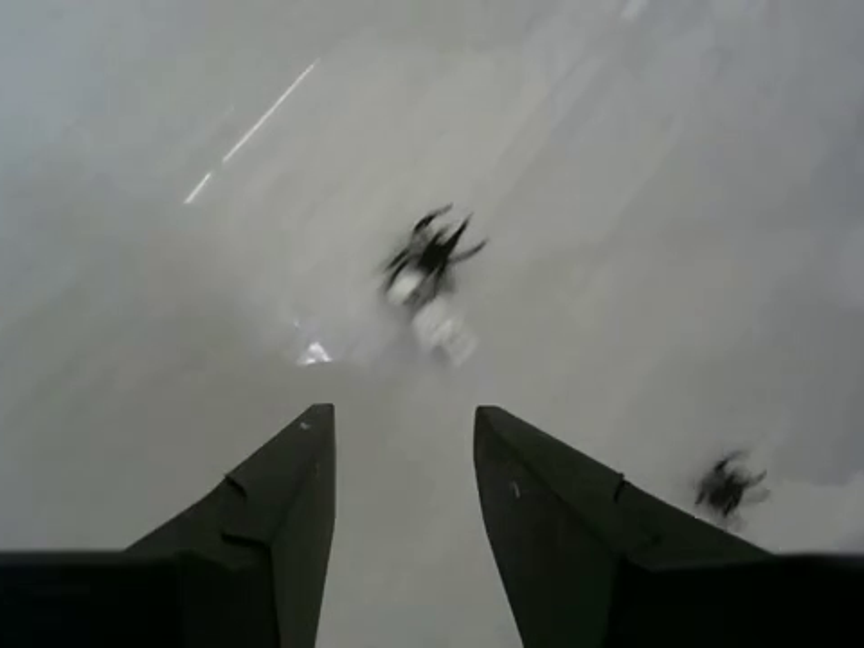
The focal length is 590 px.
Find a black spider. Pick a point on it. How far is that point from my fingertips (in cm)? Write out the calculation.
Where the fingertips would meet: pixel (408, 431), depth ≈ 11.0 cm
Black spider: pixel (427, 254), depth ≈ 19.8 cm
Ahead = object depth - fingertip depth = 19.8 - 11.0 = 8.8 cm
Right of the fingertips ≈ 1.5 cm
Down from the fingertips ≈ -4.4 cm
Distance = sqrt(ahead^2 + right^2 + down^2) = sqrt(8.8^2 + 1.5^2 + (-4.4)^2) = 10.0 cm
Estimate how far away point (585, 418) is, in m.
0.21
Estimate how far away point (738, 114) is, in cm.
23.7
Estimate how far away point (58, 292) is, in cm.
16.7
